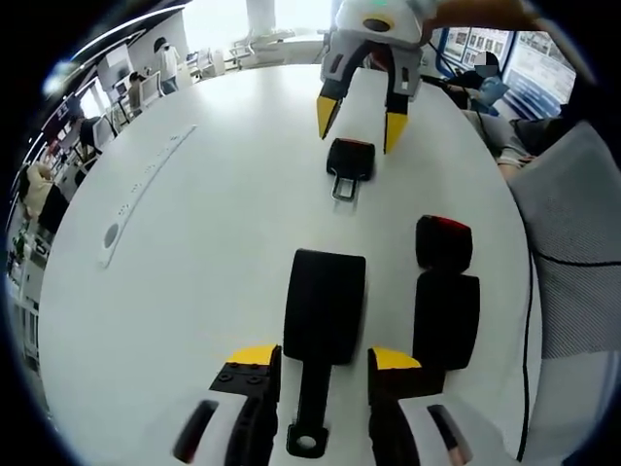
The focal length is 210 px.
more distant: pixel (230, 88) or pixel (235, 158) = Pixel (230, 88).
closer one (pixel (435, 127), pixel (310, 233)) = Pixel (310, 233).
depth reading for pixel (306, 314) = 11.8 cm.
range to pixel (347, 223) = 18.3 cm.
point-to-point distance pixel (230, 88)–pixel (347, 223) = 50.5 cm.
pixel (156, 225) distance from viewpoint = 19.7 cm.
